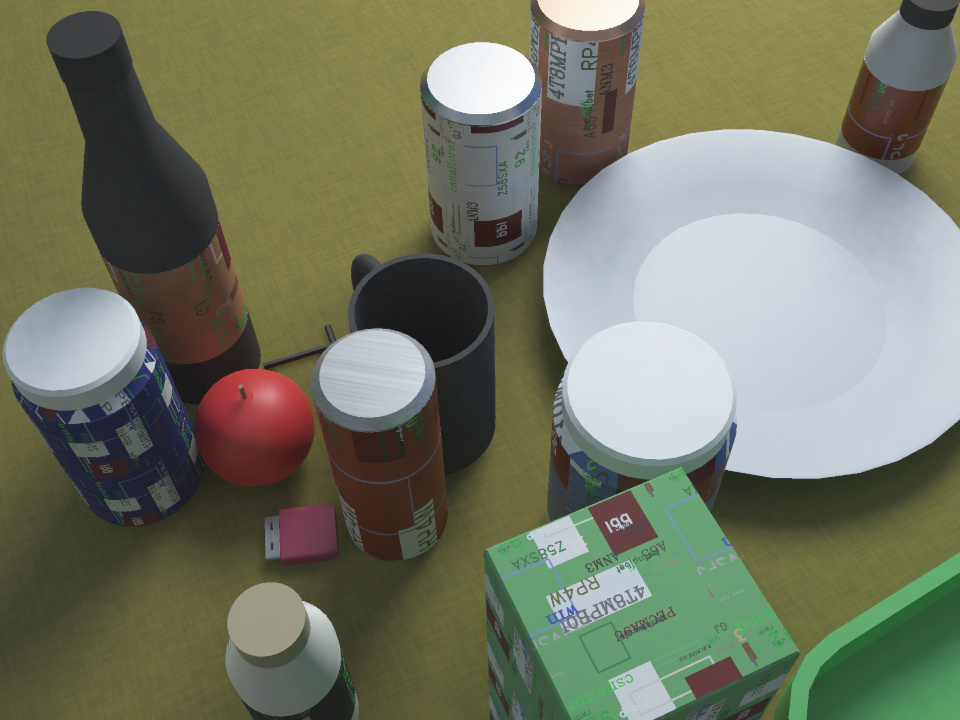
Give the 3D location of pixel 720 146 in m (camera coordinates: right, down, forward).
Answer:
(0.153, -0.136, 0.698)

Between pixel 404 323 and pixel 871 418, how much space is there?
256mm

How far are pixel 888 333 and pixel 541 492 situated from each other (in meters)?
0.226

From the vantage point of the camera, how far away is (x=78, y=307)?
498 millimetres

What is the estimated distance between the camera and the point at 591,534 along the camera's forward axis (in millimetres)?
332

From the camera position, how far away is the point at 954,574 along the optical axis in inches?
20.04

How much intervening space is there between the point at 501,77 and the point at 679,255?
16.2 centimetres

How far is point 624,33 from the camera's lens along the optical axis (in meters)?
0.614

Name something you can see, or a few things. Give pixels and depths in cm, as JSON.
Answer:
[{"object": "hex key", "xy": [304, 353], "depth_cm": 63.2}, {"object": "bottle", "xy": [901, 83], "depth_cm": 64.9}]

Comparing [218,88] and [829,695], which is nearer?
[829,695]

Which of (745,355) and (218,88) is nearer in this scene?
(745,355)

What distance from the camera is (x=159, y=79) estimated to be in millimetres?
777

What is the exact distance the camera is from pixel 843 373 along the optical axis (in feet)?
2.022

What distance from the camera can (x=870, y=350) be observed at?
24.61 inches

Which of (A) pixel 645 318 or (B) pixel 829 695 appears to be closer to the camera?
(B) pixel 829 695

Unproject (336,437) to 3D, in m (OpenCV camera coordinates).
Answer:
(-0.061, 0.033, 0.466)

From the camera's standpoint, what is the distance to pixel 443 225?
0.652m

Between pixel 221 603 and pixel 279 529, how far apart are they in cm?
4.6
